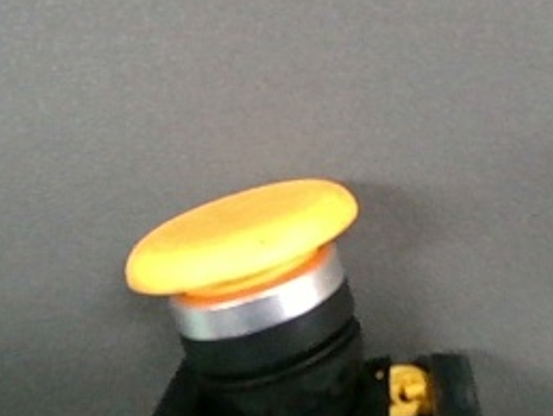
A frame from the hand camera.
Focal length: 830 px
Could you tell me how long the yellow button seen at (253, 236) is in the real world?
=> 3.9cm
